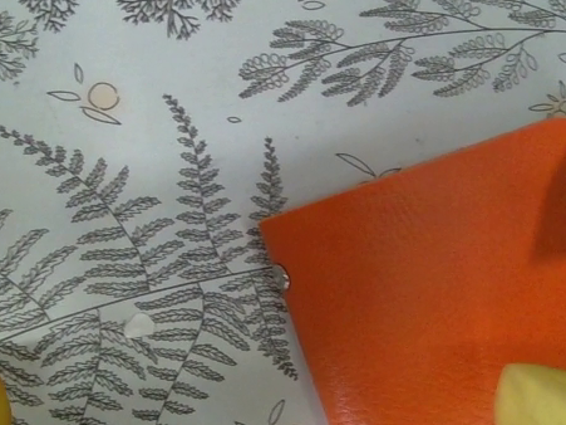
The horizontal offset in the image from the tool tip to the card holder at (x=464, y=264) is 0.049 m right.
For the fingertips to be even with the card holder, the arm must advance 0.026 m.
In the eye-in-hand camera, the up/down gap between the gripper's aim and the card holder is 0.013 m up.
